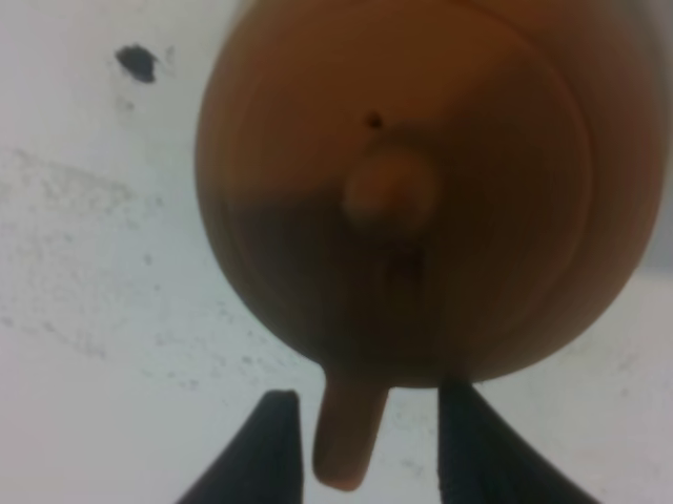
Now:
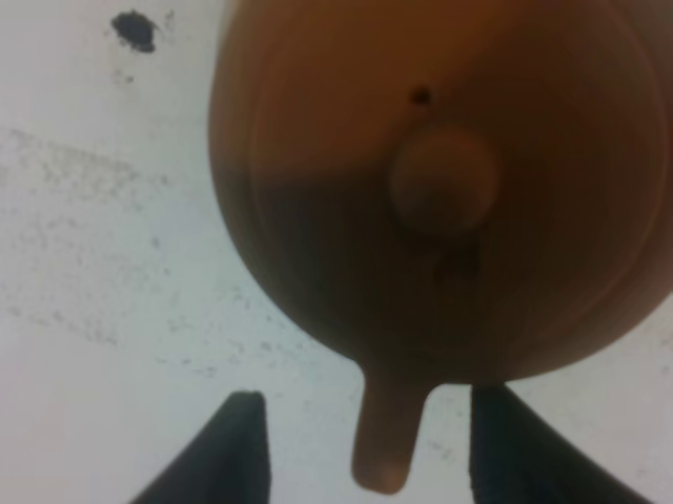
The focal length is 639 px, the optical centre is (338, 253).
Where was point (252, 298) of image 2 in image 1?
[236, 315]
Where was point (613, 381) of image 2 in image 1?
[573, 402]
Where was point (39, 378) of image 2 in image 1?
[28, 387]
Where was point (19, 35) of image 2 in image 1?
[28, 62]
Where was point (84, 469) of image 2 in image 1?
[68, 479]
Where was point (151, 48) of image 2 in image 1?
[152, 79]
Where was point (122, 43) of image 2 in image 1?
[124, 73]
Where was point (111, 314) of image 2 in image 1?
[101, 327]
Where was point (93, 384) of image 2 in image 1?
[80, 395]
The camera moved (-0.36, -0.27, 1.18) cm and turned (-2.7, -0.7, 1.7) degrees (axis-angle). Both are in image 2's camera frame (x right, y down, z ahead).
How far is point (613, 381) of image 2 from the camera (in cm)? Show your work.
Same point in image 1: (573, 402)
Lens distortion: small
Without the rotation = (573, 402) rotated by (2.7, 0.7, -1.7) degrees = (583, 364)
Parallax in x = 583 − 613 = -30 px
Pixels from centre = 583 − 338 = 245 px
Depth = (focal length × move right − pixels from centre × move ahead) ÷ parallax = (639 × (-0.36) − 245 × 1.18) ÷ (-30) = (-230.04 − 289.1) ÷ (-30) = -519.14 ÷ (-30) = 17.3 cm
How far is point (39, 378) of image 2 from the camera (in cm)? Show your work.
Same point in image 1: (28, 387)
Lens distortion: small
Without the rotation = (28, 387) rotated by (2.7, 0.7, -1.7) degrees = (44, 364)
Parallax in y = 364 − 378 = -14 px
Pixels from centre = 364 − 253 = 111 px
Depth = (focal length × move down − pixels from centre × move ahead) ÷ parallax = (639 × (-0.27) − 111 × 1.18) ÷ (-14) = (-172.53 − 130.98) ÷ (-14) = -303.51 ÷ (-14) = 21.7 cm
